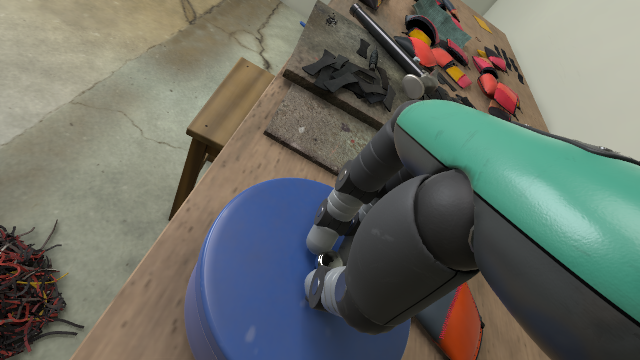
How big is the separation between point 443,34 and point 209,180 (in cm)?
93.4

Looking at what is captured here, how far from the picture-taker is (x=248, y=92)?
0.82m

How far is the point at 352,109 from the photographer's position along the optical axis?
475 millimetres

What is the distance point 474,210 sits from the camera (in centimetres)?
8.5

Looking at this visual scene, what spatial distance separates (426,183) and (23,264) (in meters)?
0.95

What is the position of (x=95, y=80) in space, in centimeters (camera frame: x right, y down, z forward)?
(-77.9, -34.5, 112.5)

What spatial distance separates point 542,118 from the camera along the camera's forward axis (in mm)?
992

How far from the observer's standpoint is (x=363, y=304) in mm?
120

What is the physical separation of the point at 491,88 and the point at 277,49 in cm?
126.1

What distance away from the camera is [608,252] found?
0.06m

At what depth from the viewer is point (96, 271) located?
0.81 meters

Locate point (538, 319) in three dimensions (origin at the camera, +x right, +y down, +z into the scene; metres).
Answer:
(0.046, 0.029, 0.068)

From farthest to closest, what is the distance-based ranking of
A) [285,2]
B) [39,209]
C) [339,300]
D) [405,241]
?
[285,2], [39,209], [339,300], [405,241]

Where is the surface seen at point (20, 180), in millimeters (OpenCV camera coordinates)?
(-782, 1, 846)

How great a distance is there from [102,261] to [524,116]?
1.20 m

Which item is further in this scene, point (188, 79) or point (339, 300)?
point (188, 79)

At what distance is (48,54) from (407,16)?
46.28 inches

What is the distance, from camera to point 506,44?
1.37 m

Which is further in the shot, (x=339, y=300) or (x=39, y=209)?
(x=39, y=209)

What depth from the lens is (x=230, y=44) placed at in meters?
1.61

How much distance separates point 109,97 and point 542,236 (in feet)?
4.37

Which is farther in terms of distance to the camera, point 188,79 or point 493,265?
point 188,79

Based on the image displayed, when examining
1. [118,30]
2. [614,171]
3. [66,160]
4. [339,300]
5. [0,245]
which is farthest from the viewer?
[118,30]
